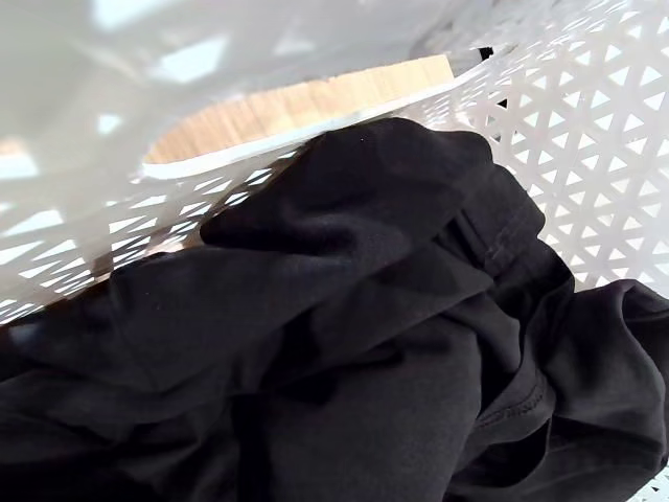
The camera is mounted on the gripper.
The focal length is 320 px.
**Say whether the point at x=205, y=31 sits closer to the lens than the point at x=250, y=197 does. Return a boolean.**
True

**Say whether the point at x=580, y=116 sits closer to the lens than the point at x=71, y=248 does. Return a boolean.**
False

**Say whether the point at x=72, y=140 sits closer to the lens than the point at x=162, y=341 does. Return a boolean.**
True

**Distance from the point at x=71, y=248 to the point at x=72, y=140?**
52 millimeters.

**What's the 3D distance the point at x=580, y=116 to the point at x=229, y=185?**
188 millimeters.

